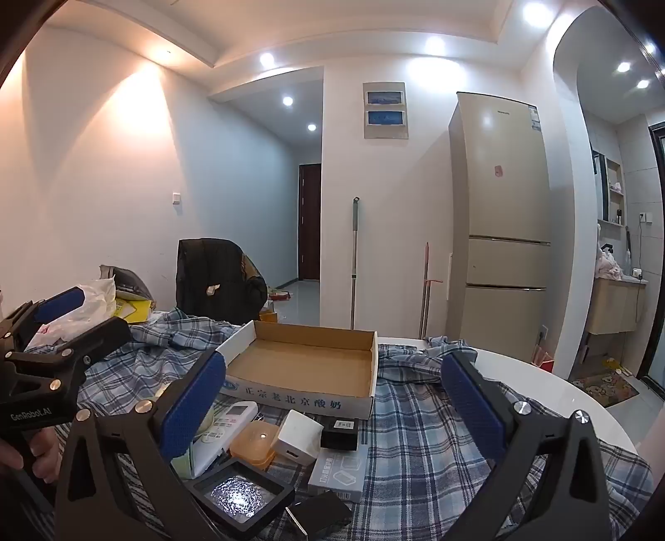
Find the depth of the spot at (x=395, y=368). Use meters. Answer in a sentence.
I'd estimate 0.38 m.
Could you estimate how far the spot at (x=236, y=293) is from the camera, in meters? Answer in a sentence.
The depth is 1.55 m.
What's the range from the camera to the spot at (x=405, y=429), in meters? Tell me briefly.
Around 0.25 m.
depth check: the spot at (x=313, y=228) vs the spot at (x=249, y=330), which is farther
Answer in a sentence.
My answer is the spot at (x=313, y=228).
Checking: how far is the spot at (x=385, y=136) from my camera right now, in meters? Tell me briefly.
Looks like 1.60 m.
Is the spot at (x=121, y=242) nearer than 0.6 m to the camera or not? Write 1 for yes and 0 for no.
0
